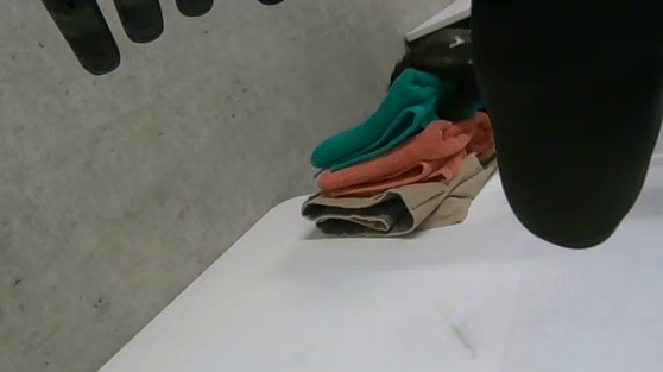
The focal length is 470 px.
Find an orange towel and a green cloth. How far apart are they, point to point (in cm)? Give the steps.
Orange towel: at (431, 157), depth: about 56.3 cm
Green cloth: at (405, 111), depth: about 56.2 cm
Offset in the image plane: about 6.4 cm
Depth offset = 56.3 - 56.2 = 0.1 cm
Distance = sqrt(offset in the image plane^2 + depth offset^2) = sqrt(6.4^2 + 0.1^2) = 6.4 cm
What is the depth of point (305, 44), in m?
1.216
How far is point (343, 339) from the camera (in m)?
0.458
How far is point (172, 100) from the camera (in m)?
0.857
